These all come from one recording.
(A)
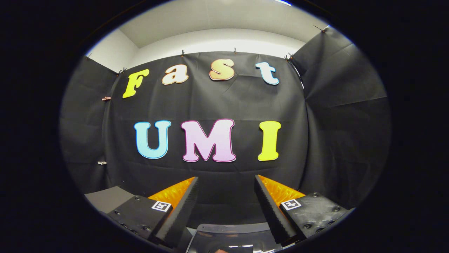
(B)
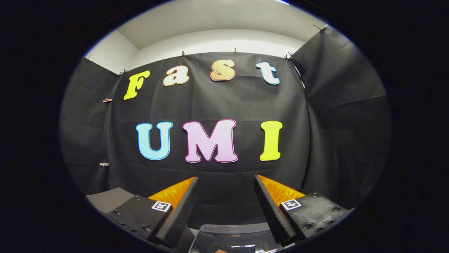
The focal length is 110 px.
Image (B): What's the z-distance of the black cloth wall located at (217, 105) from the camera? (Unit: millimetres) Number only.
727

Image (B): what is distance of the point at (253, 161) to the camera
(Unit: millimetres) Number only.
698

